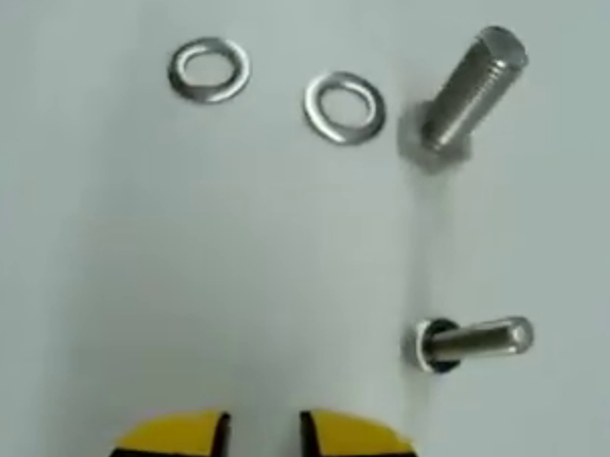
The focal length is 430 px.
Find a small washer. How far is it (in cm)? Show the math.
Location: (219, 94)
Opposite edges: (168, 70), (249, 70)
Size in pixels = 249 - 168 = 81 px
Physical size ~ 3.5 cm
Depth = focal length * physical size / size in pixels = 430 * 3.5 / 81 = 18.6 cm
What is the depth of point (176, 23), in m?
0.188
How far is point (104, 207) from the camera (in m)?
0.157
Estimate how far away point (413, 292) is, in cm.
15.0
